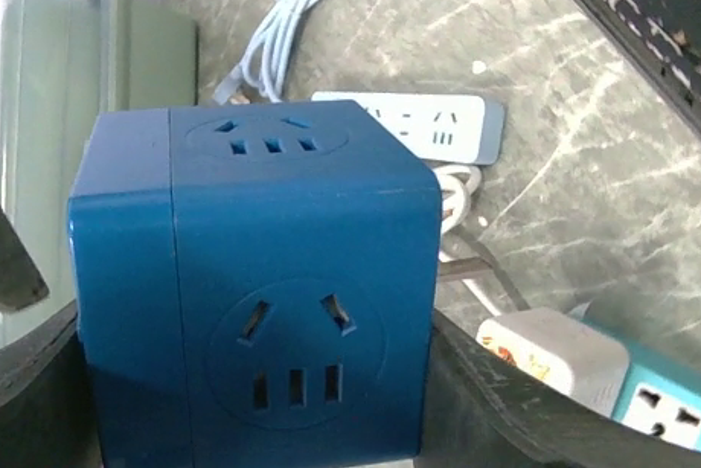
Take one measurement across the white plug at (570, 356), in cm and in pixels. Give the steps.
Physical span ≈ 7.1 cm
Edges: (496, 317), (622, 384)
Span in pixels = √((622 - 496)² + (384 - 317)²) = 143 px
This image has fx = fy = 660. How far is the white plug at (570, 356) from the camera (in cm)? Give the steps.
Depth = focal length · physical span / span in pixels = 660 · 7.1 / 143 = 32.8 cm
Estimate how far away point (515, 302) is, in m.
0.43
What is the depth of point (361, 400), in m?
0.12
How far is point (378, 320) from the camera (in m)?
0.11
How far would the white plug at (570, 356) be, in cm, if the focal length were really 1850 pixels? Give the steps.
Depth = focal length · physical span / span in pixels = 1850 · 7.1 / 143 = 91.9 cm
